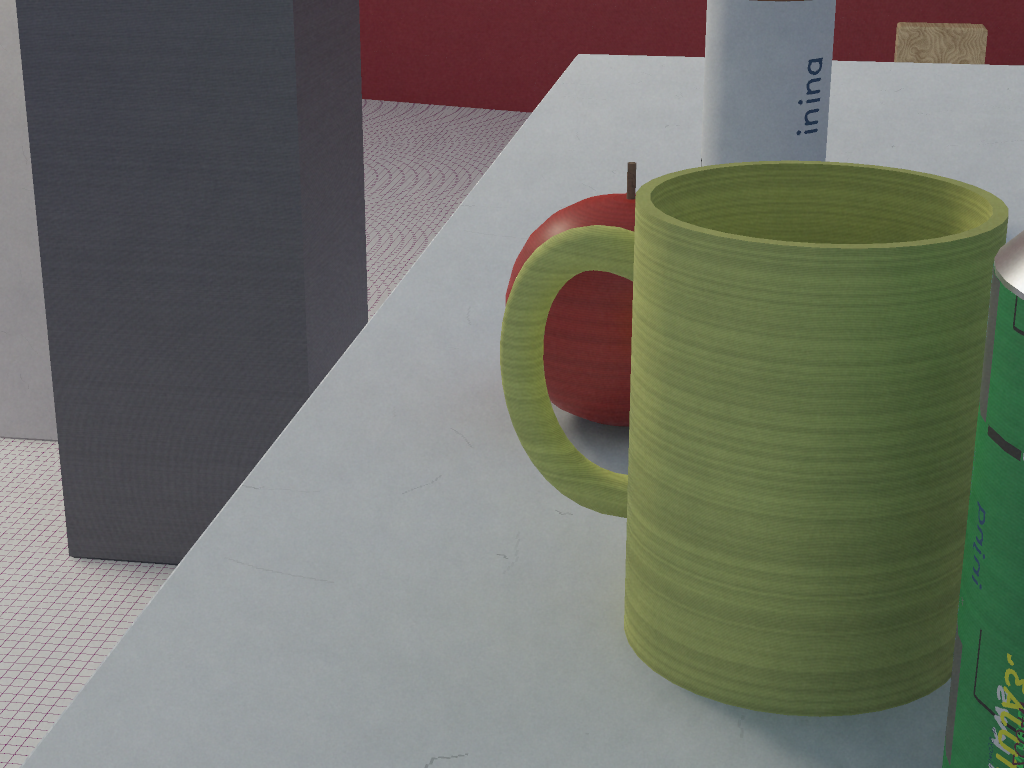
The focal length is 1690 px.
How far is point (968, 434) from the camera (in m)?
0.33
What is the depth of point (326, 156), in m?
1.76
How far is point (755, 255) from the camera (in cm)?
31.1
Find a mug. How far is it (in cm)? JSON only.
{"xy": [784, 423], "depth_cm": 31.9}
